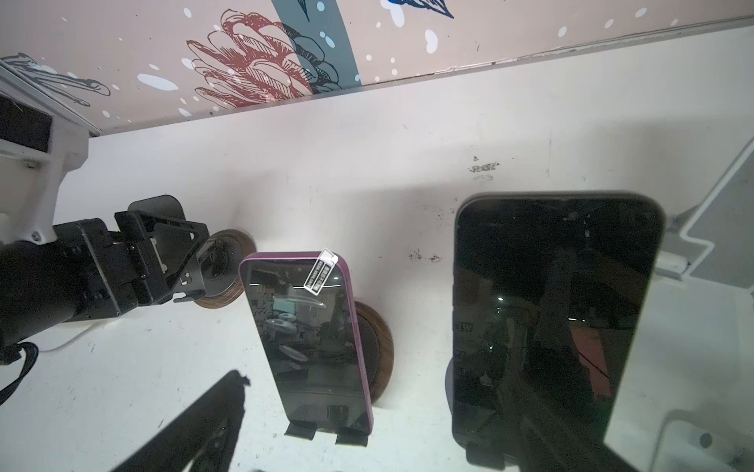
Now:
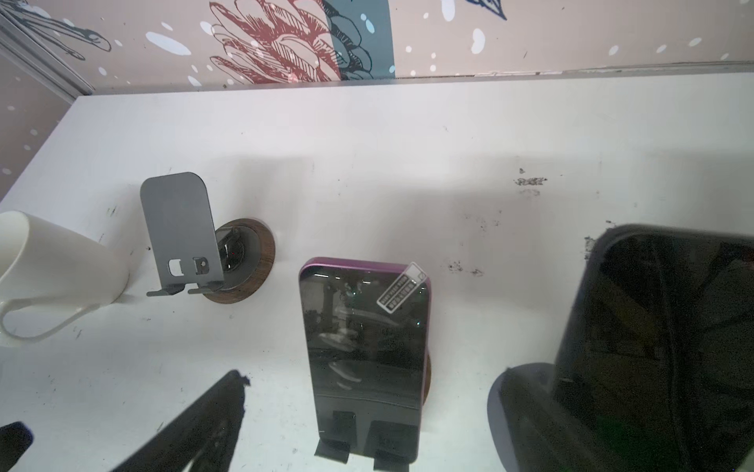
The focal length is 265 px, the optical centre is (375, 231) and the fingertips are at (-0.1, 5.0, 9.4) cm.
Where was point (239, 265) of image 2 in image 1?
[223, 273]
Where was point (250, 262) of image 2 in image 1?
[233, 269]
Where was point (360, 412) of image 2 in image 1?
[315, 391]
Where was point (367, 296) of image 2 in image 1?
[296, 282]
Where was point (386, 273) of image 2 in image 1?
[306, 260]
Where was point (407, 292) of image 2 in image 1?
[325, 275]
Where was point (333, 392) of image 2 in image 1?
[294, 377]
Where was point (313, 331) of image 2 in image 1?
[260, 319]
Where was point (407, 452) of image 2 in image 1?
[363, 425]
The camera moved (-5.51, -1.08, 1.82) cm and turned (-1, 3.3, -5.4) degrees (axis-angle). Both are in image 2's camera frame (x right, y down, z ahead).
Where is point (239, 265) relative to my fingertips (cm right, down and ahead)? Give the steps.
Match in image 1: (223, 273)
Lens distortion: small
Without the rotation = (223, 273) rotated by (1, -3.3, 5.4) degrees = (199, 254)
Disparity in x = 199 - 239 = -40 px
Pixels from centre = 199 - 375 = -176 px
Depth = (focal length × move right - pixels from centre × move ahead) / disparity = (265 × (-5.51) - (-176) × 1.82) / (-40) = (-1460.15 - (-320.32)) / (-40) = -1139.83 / (-40) = 28.5 cm
Right of the camera ≈ -14.7 cm
Down from the camera ≈ 3.4 cm
From the fingertips = (right, down, depth) - fingertips = (-14.7, 3.4, 28.5) - (-0.1, 5.0, 9.4) = (-14.6, -1.6, 19.1) cm
Would closing now pinch that exact spot? no
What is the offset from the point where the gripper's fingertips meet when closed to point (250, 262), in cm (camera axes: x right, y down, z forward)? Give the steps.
Match in image 1: (233, 269)
Lens distortion: small
Without the rotation = (233, 269) rotated by (1, -3.3, 5.4) degrees = (210, 251)
Disparity in x = 210 - 250 = -40 px
Pixels from centre = 210 - 375 = -165 px
Depth = (focal length × move right - pixels from centre × move ahead) / disparity = (265 × (-5.51) - (-165) × 1.82) / (-40) = (-1460.15 - (-300.3)) / (-40) = -1159.85 / (-40) = 29.0 cm
Right of the camera ≈ -13.7 cm
Down from the camera ≈ 3.2 cm
From the fingertips = (right, down, depth) - fingertips = (-13.7, 3.2, 29.0) - (-0.1, 5.0, 9.4) = (-13.6, -1.8, 19.6) cm
Would closing now pinch that exact spot? no
